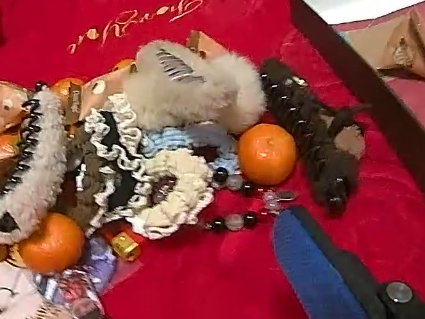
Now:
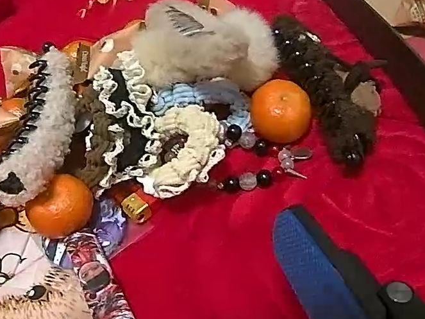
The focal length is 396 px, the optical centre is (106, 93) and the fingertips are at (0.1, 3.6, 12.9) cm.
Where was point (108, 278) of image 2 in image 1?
[99, 314]
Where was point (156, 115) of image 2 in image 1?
[146, 158]
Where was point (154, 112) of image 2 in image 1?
[144, 154]
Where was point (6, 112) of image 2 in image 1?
out of view
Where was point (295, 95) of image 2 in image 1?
[281, 139]
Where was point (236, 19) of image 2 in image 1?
[225, 65]
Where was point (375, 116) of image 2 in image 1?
[358, 159]
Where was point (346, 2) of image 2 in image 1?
[332, 46]
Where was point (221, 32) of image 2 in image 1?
[210, 79]
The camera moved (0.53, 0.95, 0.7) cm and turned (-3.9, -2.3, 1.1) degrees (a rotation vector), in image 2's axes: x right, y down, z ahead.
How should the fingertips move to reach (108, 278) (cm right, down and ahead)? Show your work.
Match in image 1: (99, 314)
Lens distortion: large, but it mostly cancels out here
Corrected for the turn = (99, 314) rotated by (3.9, 2.3, -1.1) degrees = (119, 280)
Shift in x = 119 − 108 = 11 px
Pixels from centre = 119 − 106 = 13 px
Depth = (focal length × move right − pixels from centre × move ahead) ÷ shift = (396 × 0.53 − 13 × 0.7) ÷ 11 = (209.88 − 9.1) ÷ 11 = 200.78 ÷ 11 = 18.3 cm
Right of the camera ≈ 0.1 cm
Down from the camera ≈ 9.3 cm
From the fingertips = (right, down, depth) − fingertips = (0.1, 9.3, 18.3) − (0.1, 3.6, 12.9) = (0.0, 5.7, 5.4) cm
Is that point where the fingertips would close? no
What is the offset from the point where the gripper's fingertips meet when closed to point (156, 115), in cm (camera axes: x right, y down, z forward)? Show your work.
Match in image 1: (146, 158)
Lens distortion: small
Corrected for the turn = (146, 158) rotated by (3.9, 2.3, -1.1) degrees = (163, 130)
Shift in y = 130 − 115 = 15 px
Pixels from centre = 130 − 93 = 37 px
Depth = (focal length × move down − pixels from centre × move ahead) ÷ shift = (396 × 0.95 − 37 × 0.7) ÷ 15 = (376.2 − 25.9) ÷ 15 = 350.3 ÷ 15 = 23.4 cm
Right of the camera = (x − centre x) × depth ÷ focal length = (156 − 106) × 23.4 ÷ 396 = 3.0 cm
Down from the camera = (y − centre y) × depth ÷ focal length = (115 − 93) × 23.4 ÷ 396 = 1.3 cm
From the fingertips = (right, down, depth) − fingertips = (3.0, 1.3, 23.4) − (0.1, 3.6, 12.9) = (2.9, -2.3, 10.5) cm
Is that point where the fingertips would close? no
